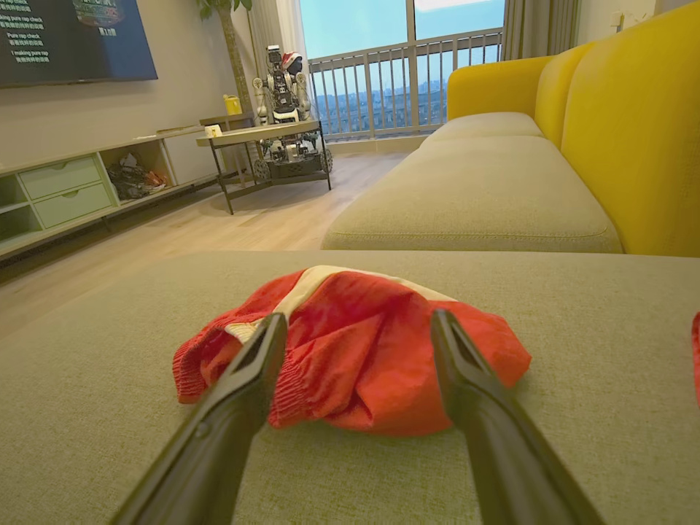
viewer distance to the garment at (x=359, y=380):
0.213 meters.
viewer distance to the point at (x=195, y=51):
3.234 meters.
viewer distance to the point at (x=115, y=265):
1.768 meters.
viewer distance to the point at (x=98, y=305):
0.488 meters.
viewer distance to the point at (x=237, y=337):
0.228 meters.
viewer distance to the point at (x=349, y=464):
0.215 meters.
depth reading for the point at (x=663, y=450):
0.189 meters.
